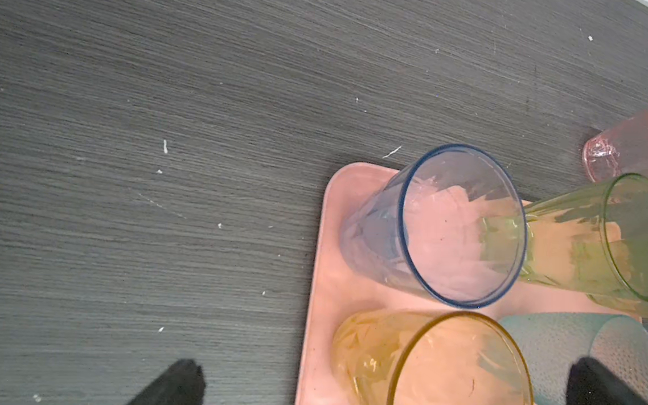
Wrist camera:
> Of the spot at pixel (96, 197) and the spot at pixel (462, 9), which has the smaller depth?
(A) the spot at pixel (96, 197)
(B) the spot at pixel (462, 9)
(A)
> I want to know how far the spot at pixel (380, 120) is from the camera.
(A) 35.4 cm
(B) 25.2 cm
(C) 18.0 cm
(A)
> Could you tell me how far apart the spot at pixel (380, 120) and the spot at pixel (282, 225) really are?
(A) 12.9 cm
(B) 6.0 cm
(A)
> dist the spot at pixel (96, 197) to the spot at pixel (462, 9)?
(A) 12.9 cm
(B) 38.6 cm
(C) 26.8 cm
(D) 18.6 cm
(B)
